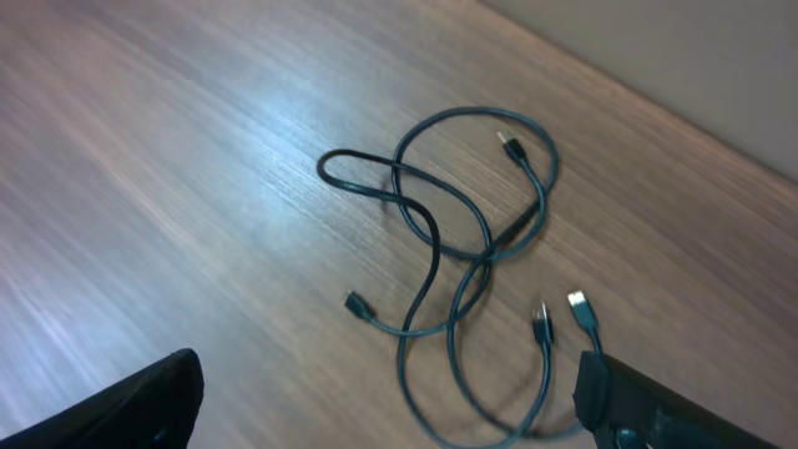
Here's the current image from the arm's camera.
Approach-axis distance from fingertips to the small plug at (514, 150), please.
Around 288 millimeters.
Left or right: where is the small plug at (514, 150) relative to the jaws?
Right.
Left or right: which way must the jaws travel to line up with the small connector at (541, 323)?
Right.
How far should the end effector advance along its axis to be level with the small connector at (541, 323)?
Around 199 millimeters.
